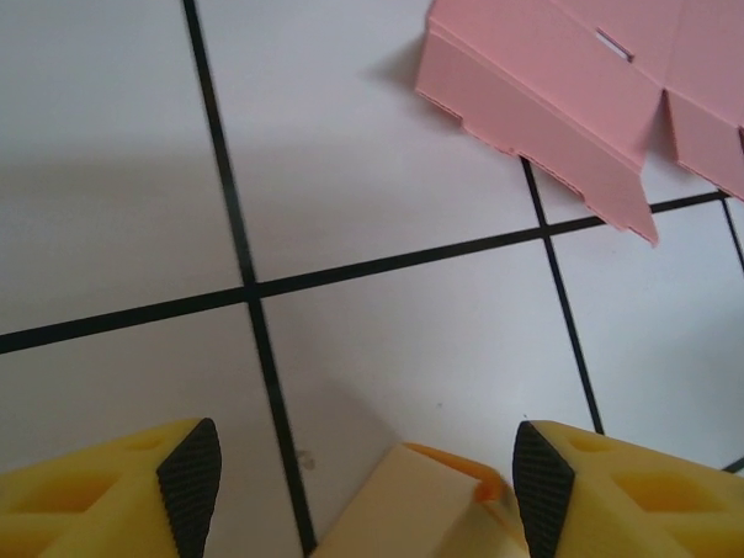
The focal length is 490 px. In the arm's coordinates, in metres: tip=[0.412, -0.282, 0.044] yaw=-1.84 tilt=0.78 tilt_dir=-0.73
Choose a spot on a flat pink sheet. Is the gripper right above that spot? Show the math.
Flat pink sheet: pixel (547, 90)
Where the gripper would land: (312, 425)
Offset right in the image ≈ 0.083 m
Offset up in the image ≈ 0.112 m
Image right, in the arm's axes = (cos(yaw), sin(yaw)) = (cos(-1.84), sin(-1.84)) = (-0.266, -0.964)
Image up, in the arm's axes = (-sin(yaw), cos(yaw)) = (0.964, -0.266)
Move = offset right × image right + offset up × image up = 0.083 × (-0.266, -0.964) + 0.112 × (0.964, -0.266) = (0.086, -0.110) m
New position = tip + move = (0.412, -0.282) + (0.086, -0.110) = (0.498, -0.392) m
Distance to move = √(0.086² + (-0.110)²) = 0.140 m
Lined up (within 0.02 m)? 0.140 ≥ 0.02, so no
